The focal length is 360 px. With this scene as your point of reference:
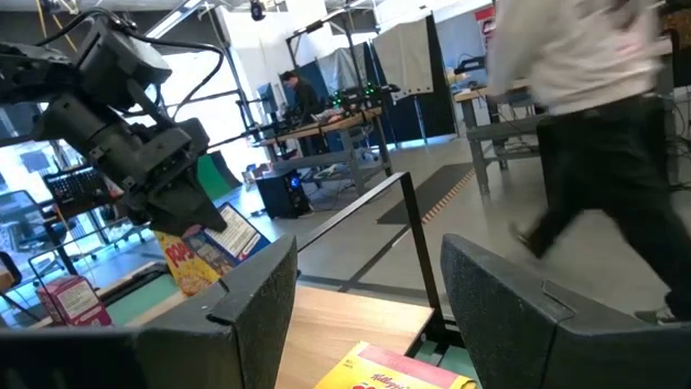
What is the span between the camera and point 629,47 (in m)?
0.978

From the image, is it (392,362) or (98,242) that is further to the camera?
(98,242)

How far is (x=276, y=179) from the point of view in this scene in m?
3.427

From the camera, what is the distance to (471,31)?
11.540 feet

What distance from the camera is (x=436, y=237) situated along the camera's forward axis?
225.4cm

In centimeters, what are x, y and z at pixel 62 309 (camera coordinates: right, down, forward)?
(-38.5, 15.6, 48.1)

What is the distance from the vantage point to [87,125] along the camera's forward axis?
1.113 feet

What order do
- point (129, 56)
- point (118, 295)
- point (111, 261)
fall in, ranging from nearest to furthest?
point (129, 56)
point (118, 295)
point (111, 261)

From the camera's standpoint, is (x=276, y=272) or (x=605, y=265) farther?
(x=605, y=265)

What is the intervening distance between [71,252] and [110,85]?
3.971 metres

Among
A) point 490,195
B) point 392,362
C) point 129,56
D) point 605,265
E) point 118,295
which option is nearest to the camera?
point 392,362

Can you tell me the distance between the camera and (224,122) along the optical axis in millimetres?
4665

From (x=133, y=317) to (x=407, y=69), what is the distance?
8.032 feet

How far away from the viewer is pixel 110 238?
3.509 m

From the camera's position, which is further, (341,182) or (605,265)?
(341,182)

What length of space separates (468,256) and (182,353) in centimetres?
6.7

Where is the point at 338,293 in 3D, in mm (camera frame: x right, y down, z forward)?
(-8, 115, 416)

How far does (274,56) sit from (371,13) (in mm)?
1418

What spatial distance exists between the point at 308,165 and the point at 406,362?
3276 mm

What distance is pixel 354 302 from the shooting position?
38.7 centimetres

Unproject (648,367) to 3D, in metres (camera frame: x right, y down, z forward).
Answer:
(0.036, 0.021, 0.042)

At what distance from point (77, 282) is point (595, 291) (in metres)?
1.765

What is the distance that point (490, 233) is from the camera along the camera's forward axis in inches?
83.90
